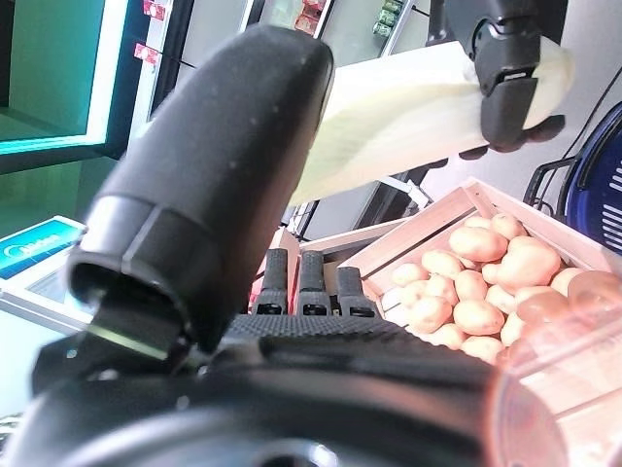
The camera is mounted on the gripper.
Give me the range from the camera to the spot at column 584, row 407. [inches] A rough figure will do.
Depth: 13in.

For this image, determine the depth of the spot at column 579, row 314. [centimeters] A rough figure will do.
The depth is 34cm.

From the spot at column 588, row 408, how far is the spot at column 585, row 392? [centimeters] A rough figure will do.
Straight line: 3cm.

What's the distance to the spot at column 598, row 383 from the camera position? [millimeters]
305mm from the camera.

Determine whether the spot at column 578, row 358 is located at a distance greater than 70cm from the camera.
nope

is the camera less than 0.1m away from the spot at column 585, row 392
nope

